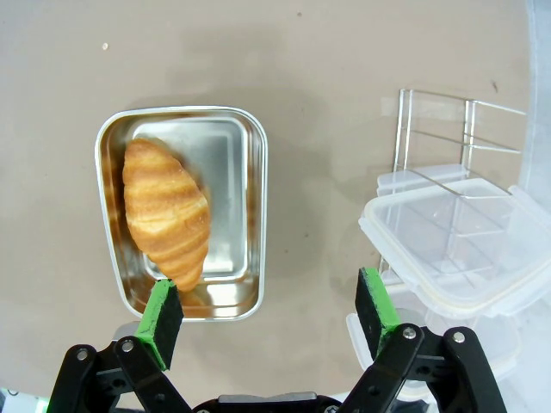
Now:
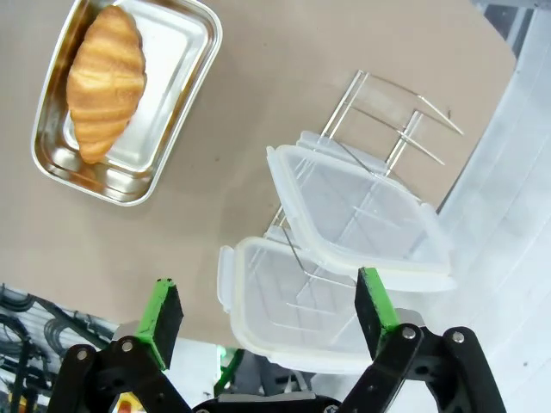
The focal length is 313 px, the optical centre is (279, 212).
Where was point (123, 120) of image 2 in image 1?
[204, 243]
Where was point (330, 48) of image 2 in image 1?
[365, 81]
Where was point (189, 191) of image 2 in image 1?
[292, 275]
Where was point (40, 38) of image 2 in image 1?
[77, 191]
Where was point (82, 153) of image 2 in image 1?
[178, 286]
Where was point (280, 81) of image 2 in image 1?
[334, 136]
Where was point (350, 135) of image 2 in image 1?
[420, 154]
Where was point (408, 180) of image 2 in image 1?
[486, 169]
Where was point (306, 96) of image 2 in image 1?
[365, 139]
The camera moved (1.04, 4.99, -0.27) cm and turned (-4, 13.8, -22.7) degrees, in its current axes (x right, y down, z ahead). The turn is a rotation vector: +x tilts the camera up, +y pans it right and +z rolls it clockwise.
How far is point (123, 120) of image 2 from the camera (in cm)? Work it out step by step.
Match in image 1: (204, 243)
Lens distortion: too large to triangulate
Estimated depth: about 24.3 cm
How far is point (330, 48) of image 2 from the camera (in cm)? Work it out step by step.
Match in image 1: (365, 81)
Lens distortion: too large to triangulate
Estimated depth: about 27.9 cm
